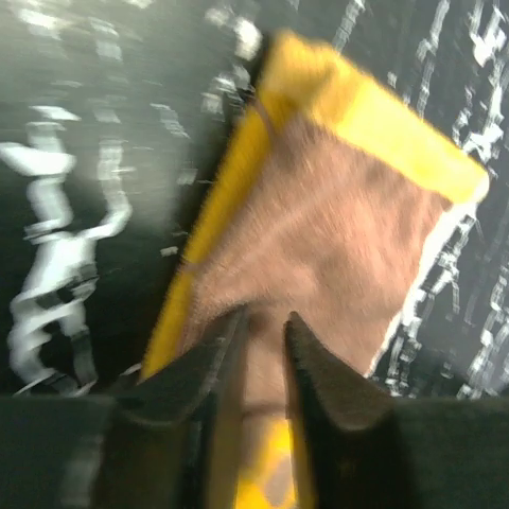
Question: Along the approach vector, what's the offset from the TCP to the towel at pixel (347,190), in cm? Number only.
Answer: 3.7

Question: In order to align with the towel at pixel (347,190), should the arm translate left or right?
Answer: right

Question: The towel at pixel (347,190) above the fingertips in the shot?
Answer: yes

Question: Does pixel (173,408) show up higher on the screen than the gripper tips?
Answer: no

